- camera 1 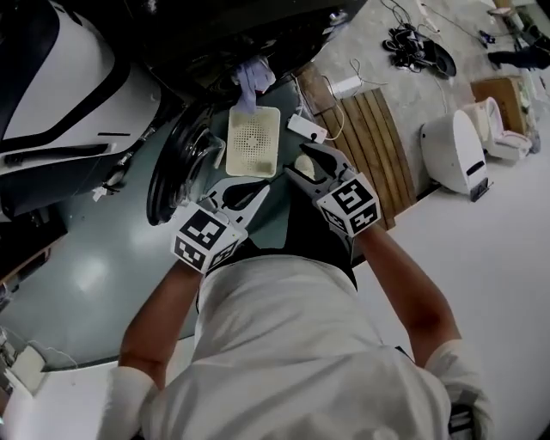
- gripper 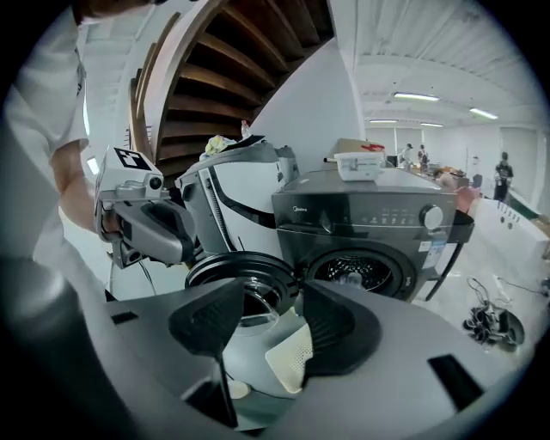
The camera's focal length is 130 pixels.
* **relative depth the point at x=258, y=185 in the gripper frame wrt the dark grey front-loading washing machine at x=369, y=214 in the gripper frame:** 14 in
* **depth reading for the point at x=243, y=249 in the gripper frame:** 31 in
